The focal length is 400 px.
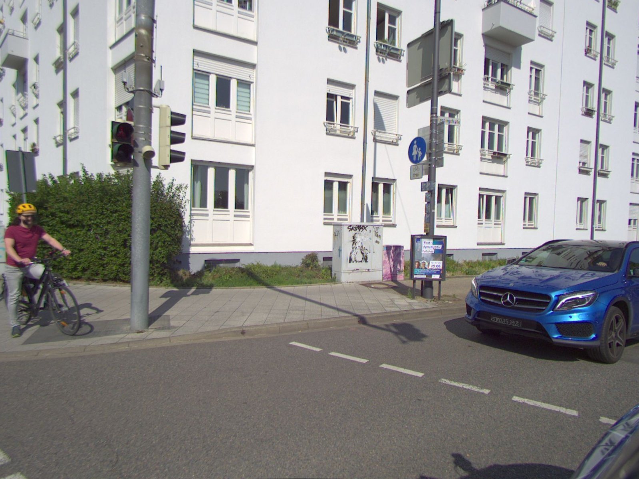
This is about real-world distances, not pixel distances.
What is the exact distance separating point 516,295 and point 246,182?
8332 millimetres

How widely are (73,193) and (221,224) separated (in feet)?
12.0

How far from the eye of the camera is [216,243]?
11.5 meters

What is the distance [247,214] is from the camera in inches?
450

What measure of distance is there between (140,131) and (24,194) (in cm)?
536

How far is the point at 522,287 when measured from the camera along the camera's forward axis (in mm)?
5241

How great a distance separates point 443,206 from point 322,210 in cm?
561

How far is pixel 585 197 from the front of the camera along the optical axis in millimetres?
20871

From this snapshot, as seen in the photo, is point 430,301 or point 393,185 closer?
point 430,301

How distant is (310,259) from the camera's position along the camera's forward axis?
11457mm

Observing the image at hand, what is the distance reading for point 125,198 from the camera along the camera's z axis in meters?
8.99

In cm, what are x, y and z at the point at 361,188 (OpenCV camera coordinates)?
(137, -163, 1320)

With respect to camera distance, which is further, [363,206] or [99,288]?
[363,206]

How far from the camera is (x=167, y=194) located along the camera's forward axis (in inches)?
393

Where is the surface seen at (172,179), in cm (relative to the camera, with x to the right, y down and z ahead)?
(-354, -138, 938)

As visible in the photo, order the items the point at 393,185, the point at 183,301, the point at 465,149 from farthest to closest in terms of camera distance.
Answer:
the point at 465,149 > the point at 393,185 > the point at 183,301

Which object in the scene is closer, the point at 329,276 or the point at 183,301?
the point at 183,301

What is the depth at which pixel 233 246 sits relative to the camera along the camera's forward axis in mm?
11051

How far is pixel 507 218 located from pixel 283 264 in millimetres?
10818

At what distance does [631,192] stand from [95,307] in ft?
88.5

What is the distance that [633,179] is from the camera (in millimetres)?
23071

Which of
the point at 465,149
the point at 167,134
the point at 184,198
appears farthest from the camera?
the point at 465,149

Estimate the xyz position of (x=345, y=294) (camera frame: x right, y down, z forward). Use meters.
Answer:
(0.55, 1.14, 8.56)
